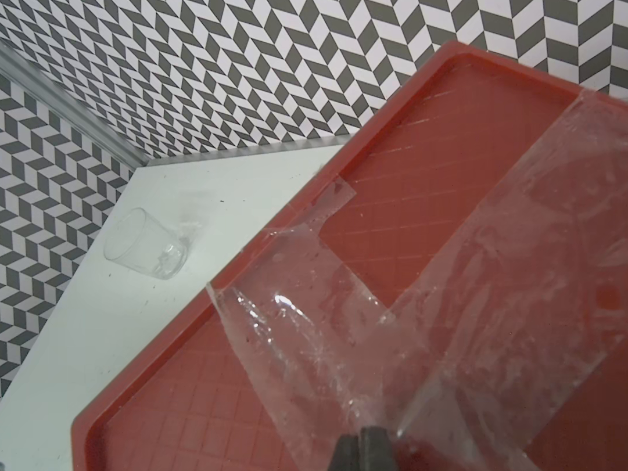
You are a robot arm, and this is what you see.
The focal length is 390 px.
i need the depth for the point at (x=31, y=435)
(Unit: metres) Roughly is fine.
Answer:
about 0.59 metres
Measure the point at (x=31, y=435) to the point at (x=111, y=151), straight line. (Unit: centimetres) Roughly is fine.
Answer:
about 51 centimetres
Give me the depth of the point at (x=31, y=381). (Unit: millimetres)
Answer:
about 660 millimetres
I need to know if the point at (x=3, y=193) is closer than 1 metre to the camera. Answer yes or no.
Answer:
yes
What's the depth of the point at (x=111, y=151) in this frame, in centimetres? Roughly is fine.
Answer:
about 84 centimetres
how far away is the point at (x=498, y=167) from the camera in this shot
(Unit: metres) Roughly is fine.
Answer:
about 0.14 metres
